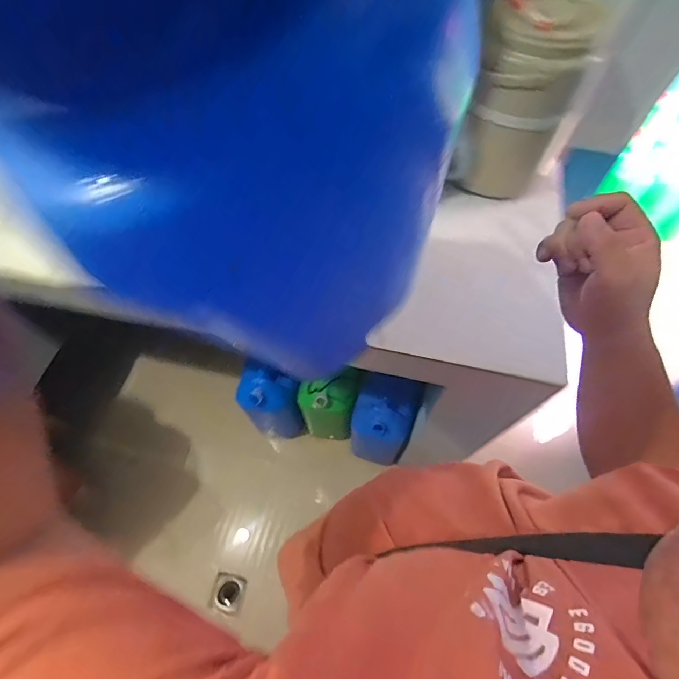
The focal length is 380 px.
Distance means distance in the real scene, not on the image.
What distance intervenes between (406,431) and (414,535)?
31.42 inches

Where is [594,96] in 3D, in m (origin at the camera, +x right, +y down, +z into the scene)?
(0.480, -0.456, 0.710)

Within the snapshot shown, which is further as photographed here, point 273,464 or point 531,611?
point 273,464

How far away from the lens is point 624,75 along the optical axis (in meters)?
0.67

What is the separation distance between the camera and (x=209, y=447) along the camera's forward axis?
226.5 centimetres

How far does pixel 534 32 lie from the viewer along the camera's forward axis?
60.2cm

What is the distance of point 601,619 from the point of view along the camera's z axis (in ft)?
0.53

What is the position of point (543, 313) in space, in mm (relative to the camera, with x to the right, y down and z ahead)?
(385, -49, 711)

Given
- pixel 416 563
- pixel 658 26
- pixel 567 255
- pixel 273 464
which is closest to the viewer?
pixel 416 563

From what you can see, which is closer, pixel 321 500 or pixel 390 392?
pixel 390 392

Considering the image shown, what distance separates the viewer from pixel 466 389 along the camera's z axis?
2.298 feet

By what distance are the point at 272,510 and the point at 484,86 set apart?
250.3cm

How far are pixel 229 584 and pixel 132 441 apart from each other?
0.60 metres

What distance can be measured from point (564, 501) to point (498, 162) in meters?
0.71

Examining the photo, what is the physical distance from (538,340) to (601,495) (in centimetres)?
46.6

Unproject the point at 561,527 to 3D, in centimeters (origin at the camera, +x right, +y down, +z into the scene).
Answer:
(15.5, 13.1, 26.3)

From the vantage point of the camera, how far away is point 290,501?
249.0 centimetres

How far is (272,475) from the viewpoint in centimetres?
242.4

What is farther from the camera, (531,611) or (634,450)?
(634,450)

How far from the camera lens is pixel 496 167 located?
0.80m

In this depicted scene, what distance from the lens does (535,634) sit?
16.9 centimetres

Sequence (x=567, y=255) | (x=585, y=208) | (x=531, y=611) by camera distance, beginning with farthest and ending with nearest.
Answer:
1. (x=567, y=255)
2. (x=585, y=208)
3. (x=531, y=611)

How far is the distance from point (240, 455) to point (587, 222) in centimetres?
231.3
